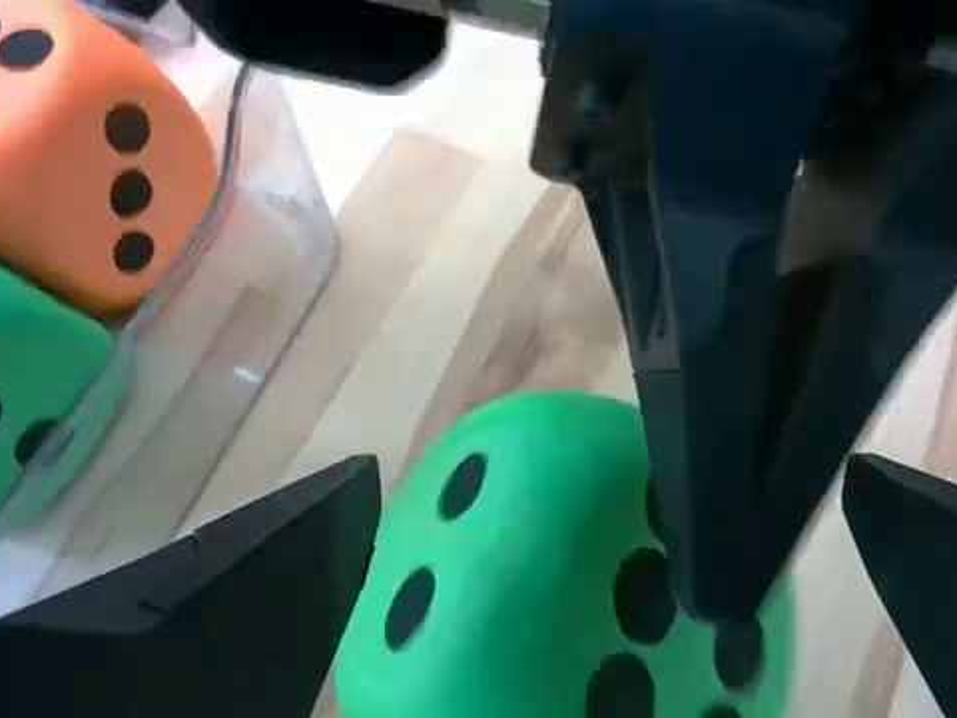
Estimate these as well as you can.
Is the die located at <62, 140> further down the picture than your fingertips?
No.
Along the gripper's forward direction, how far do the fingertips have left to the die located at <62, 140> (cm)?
About 11 centimetres.
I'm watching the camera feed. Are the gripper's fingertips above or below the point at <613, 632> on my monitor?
In the image, the gripper's fingertips are above the point at <613, 632>.
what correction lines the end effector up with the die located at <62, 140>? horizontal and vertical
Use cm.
Needs 16 centimetres to the left and 5 centimetres up to point at the die located at <62, 140>.
